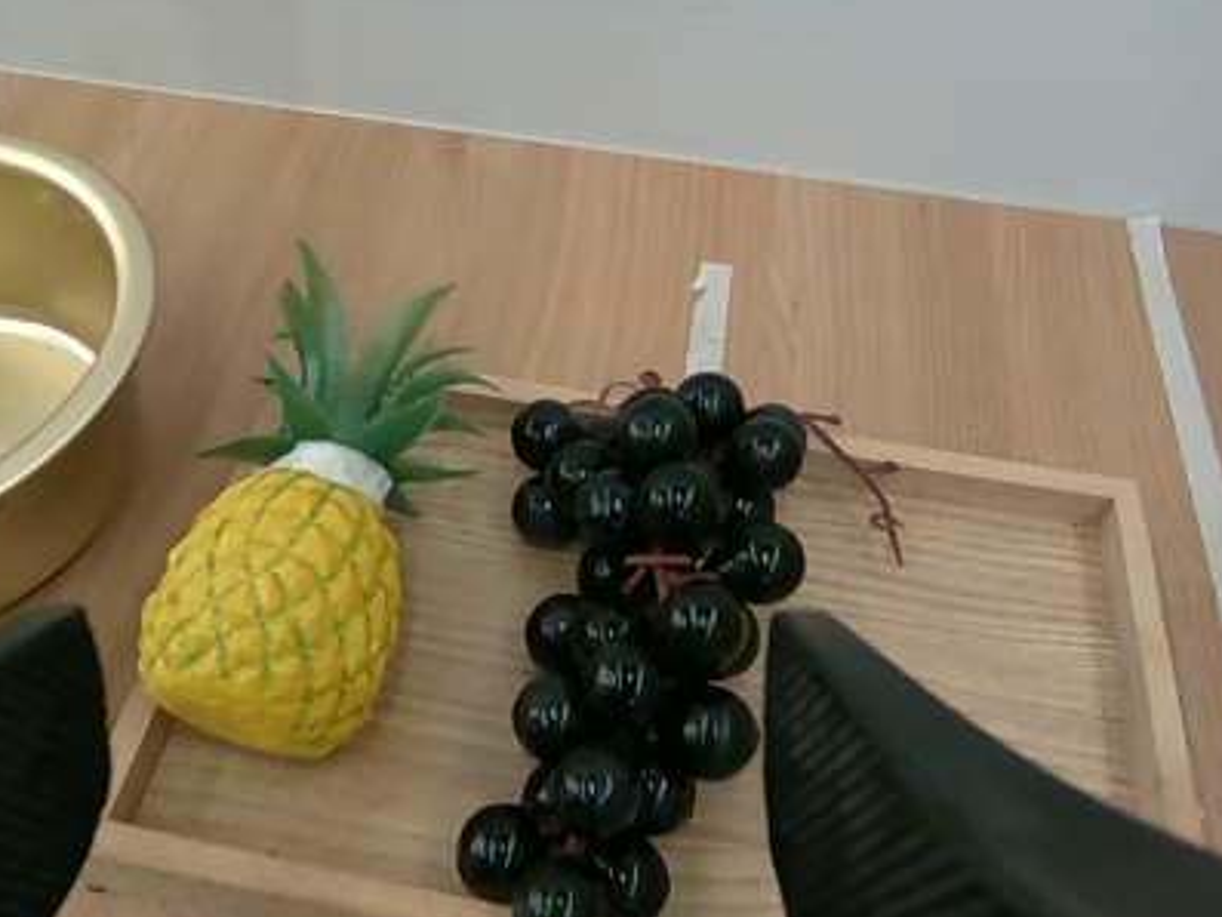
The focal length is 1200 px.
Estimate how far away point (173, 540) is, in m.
0.355
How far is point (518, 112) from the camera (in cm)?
48.3
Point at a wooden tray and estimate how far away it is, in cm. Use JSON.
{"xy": [1023, 610], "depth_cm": 33.9}
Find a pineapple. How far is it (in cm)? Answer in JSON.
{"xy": [275, 604], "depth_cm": 26.9}
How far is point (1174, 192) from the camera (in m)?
0.456
